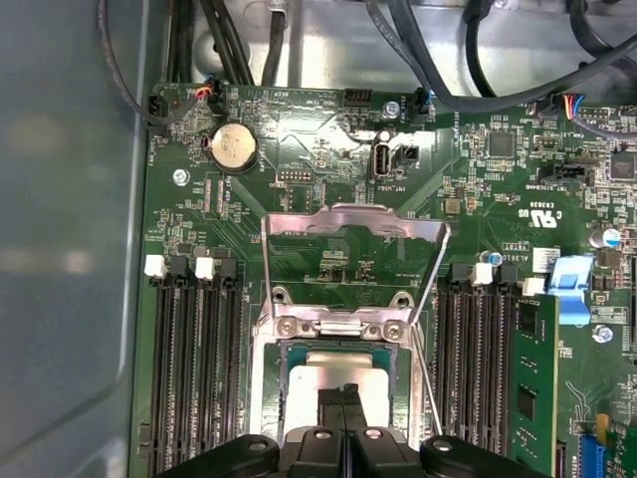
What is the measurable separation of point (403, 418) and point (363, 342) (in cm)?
3.9

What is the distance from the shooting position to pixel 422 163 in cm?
18.1

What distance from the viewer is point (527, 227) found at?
181 millimetres

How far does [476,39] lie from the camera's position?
7.42 inches

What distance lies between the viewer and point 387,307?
175mm

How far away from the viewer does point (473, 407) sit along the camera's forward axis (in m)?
0.173

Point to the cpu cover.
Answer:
(348, 218)

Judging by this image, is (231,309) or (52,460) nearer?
(52,460)

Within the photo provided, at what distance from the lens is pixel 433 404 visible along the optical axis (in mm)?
173

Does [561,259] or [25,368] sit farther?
[561,259]

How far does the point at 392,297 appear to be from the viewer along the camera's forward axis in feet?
0.583

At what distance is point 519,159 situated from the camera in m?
0.182

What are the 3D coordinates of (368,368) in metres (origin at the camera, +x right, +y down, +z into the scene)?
(0.022, 0.054, 0.168)

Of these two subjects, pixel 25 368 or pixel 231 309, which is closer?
pixel 25 368

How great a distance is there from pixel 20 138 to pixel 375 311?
0.449ft

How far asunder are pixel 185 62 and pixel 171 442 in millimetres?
178

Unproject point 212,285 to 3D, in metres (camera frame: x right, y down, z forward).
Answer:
(-0.045, 0.018, 0.169)

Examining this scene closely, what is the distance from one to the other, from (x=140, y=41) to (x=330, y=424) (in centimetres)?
17.2
